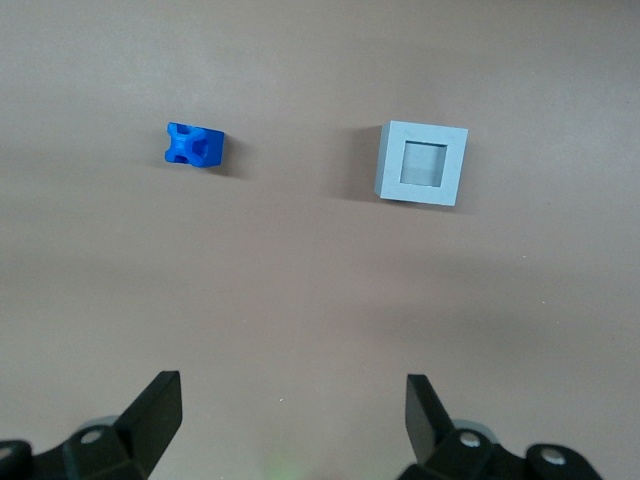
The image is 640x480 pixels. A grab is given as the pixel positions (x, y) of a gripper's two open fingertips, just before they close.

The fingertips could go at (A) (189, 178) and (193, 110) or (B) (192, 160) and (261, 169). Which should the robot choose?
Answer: A

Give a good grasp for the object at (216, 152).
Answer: [[156, 127], [223, 163]]

